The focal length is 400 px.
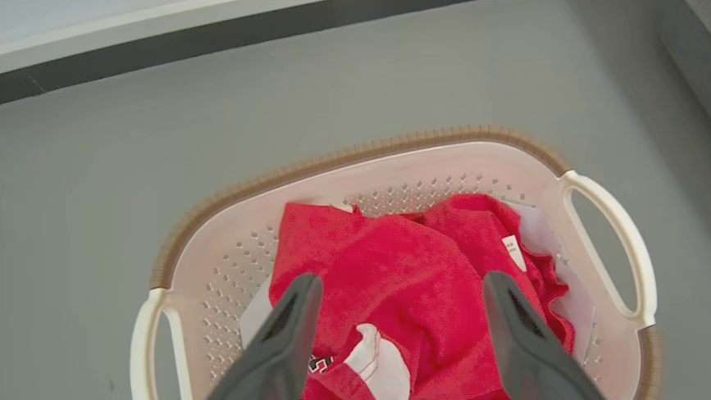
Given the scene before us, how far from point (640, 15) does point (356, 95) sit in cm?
42.0

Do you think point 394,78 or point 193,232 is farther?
point 394,78

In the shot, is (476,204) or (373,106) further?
(373,106)

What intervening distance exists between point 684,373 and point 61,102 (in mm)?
761

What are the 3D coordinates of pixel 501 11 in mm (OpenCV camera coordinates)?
(202, -259, 566)

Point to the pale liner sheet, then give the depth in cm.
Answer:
(545, 231), 30.5 cm

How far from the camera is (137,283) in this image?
42.1cm

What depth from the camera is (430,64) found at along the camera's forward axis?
0.530 m

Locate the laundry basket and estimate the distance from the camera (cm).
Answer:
(394, 152), 30.2 cm

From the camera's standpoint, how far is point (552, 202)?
291mm

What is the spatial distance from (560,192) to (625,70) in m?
0.354

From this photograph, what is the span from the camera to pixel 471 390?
24.1 cm

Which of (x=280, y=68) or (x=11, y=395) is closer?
(x=11, y=395)

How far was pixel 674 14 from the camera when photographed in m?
0.431

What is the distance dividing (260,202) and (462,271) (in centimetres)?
15.1

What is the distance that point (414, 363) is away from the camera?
0.241 m

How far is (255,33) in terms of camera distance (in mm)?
548

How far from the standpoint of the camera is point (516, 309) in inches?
3.39

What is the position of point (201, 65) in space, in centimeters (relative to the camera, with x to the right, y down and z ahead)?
(-19.1, -16.8, 54.6)

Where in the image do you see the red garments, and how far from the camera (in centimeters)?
[427, 302], 25.1 centimeters
